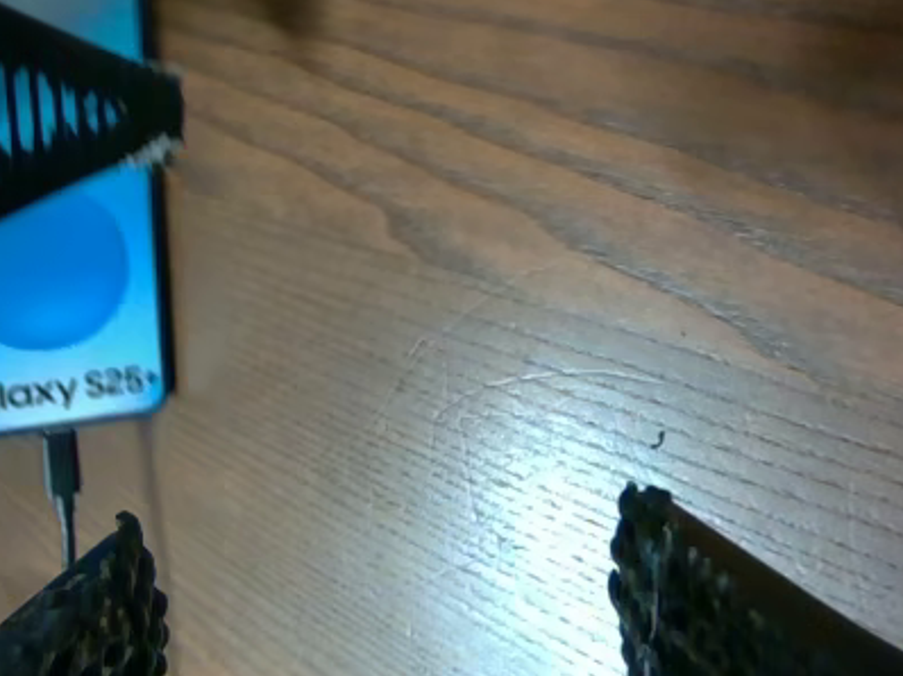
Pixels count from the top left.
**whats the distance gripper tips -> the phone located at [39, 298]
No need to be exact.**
Around 0.18 m, I'd say.

